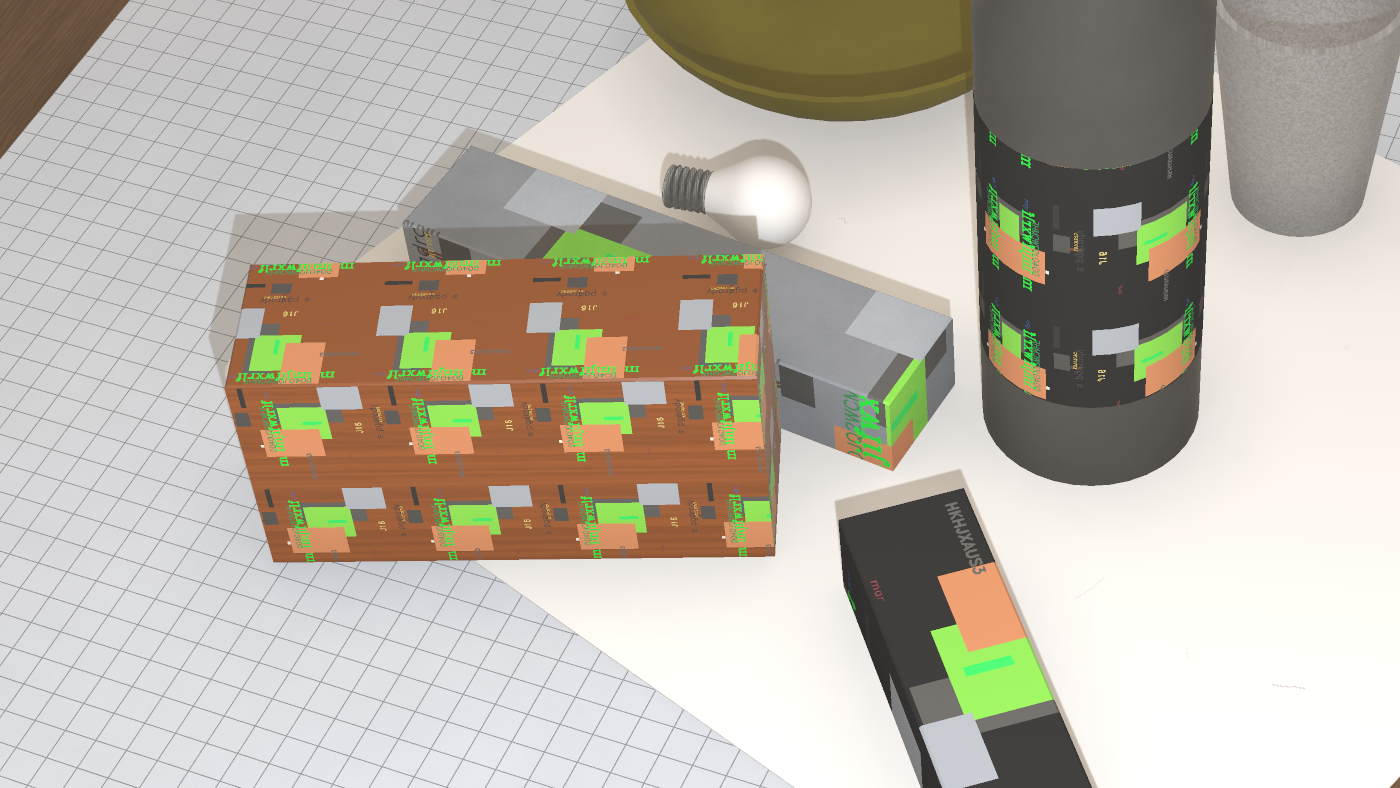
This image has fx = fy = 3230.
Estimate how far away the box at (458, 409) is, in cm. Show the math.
Physical size ≈ 18.4 cm
Edge pixels: (231, 412), (778, 405)
Size in pixels = √((778 - 231)² + (412 - 405)²) = 547 px
Distance from the camera = focal length · physical size / size in pixels = 3230 · 18.4 / 547 = 108.7 cm
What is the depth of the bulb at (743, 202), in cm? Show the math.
Physical size ≈ 5.7 cm
Edge pixels: (663, 202), (811, 202)
Size in pixels = 811 - 663 = 148 px
Distance from the camera = focal length · physical size / size in pixels = 3230 · 5.7 / 148 = 124.4 cm
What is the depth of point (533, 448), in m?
1.07
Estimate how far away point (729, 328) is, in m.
1.05
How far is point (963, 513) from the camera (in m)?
1.06
